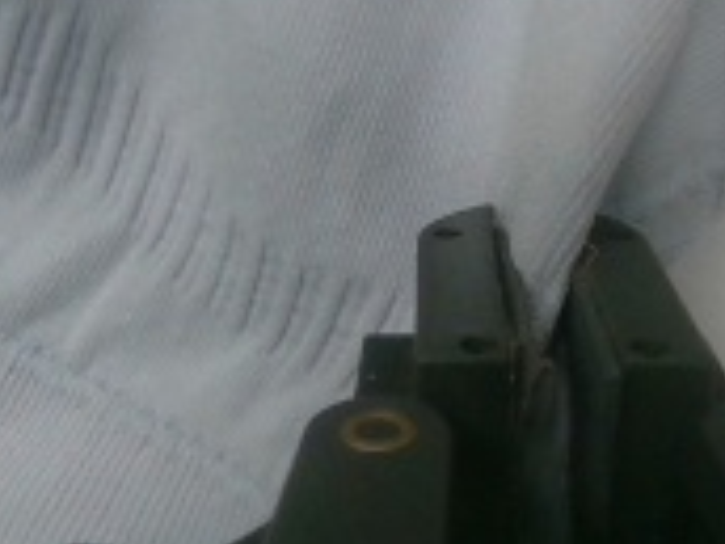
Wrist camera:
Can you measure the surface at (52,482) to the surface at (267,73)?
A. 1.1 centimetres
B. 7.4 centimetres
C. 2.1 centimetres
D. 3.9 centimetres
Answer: B. 7.4 centimetres
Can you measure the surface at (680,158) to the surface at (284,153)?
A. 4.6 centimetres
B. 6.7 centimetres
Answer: B. 6.7 centimetres
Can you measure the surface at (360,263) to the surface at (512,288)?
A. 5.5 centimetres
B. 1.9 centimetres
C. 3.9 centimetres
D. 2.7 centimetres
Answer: A. 5.5 centimetres
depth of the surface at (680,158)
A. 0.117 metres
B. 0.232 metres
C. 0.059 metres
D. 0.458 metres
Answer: A. 0.117 metres
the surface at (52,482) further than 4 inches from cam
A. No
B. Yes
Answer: B. Yes
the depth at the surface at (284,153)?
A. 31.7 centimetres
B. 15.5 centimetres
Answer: B. 15.5 centimetres
